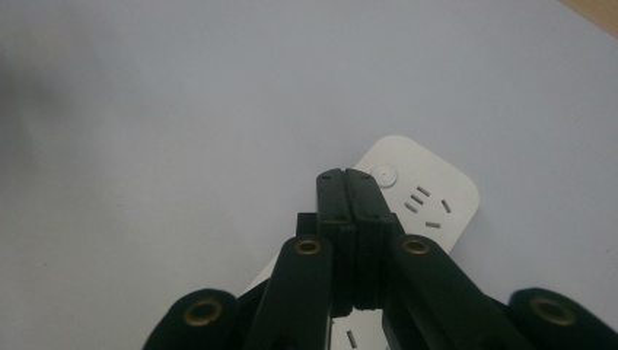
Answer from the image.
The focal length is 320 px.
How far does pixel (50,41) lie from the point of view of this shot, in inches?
Around 10.8 in.

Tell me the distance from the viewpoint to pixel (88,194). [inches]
Around 8.3 in.

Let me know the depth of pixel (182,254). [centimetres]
Around 19.4 cm.

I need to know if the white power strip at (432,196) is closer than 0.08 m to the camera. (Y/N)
N.

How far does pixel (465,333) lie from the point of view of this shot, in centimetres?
Around 4.8 cm.

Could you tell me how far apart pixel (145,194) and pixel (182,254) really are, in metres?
Around 0.051 m.

